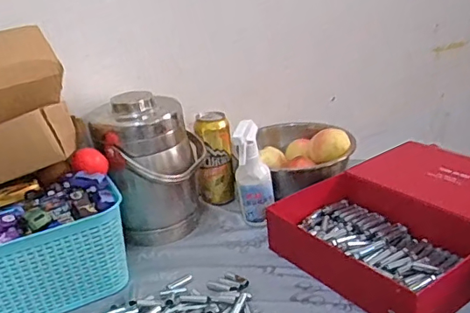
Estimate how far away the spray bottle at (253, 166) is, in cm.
83.0
